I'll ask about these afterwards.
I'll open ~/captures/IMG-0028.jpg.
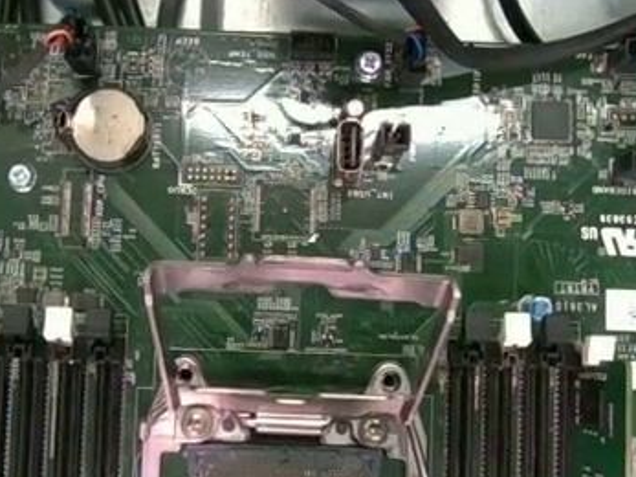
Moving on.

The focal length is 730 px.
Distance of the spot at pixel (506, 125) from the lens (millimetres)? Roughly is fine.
approx. 210mm

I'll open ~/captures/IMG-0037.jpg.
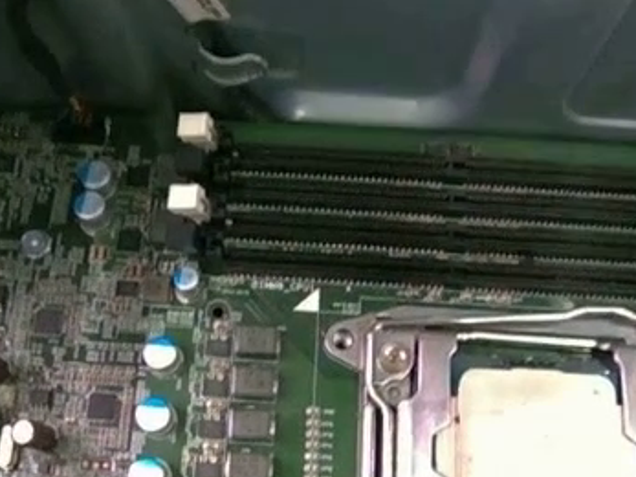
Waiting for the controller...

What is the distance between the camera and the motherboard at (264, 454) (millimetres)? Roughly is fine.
approx. 170mm

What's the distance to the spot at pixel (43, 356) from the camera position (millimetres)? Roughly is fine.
approx. 181mm

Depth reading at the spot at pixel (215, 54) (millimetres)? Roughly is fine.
approx. 190mm

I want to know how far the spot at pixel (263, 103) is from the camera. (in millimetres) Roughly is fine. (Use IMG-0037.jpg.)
approx. 208mm

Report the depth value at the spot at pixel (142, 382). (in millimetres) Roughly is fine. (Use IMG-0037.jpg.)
approx. 180mm

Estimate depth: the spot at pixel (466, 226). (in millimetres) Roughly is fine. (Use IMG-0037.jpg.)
approx. 198mm

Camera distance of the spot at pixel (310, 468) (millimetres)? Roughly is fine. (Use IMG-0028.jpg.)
approx. 189mm

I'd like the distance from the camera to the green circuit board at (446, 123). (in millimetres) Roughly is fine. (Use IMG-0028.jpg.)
approx. 209mm

